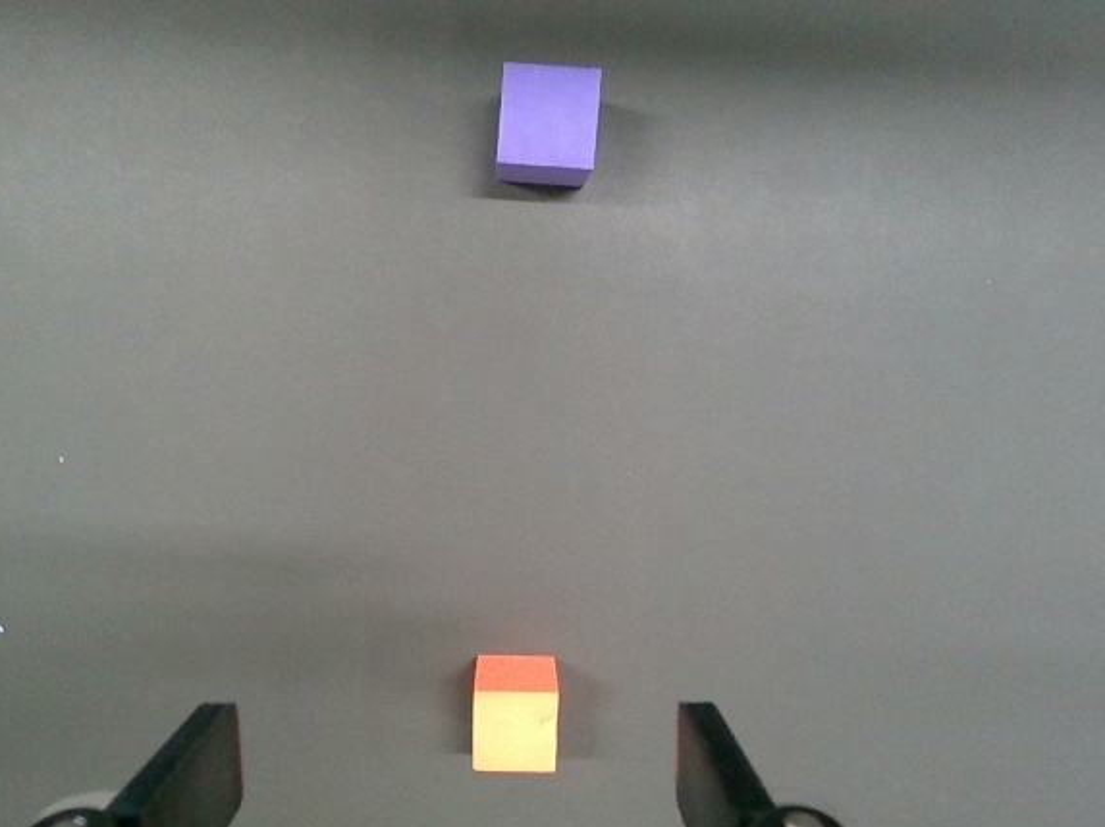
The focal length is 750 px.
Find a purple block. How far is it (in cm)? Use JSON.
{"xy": [548, 122], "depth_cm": 46.4}
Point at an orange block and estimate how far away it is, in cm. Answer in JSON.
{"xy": [515, 714], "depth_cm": 53.0}
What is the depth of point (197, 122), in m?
0.523
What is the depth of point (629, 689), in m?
0.585
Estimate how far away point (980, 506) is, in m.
0.555
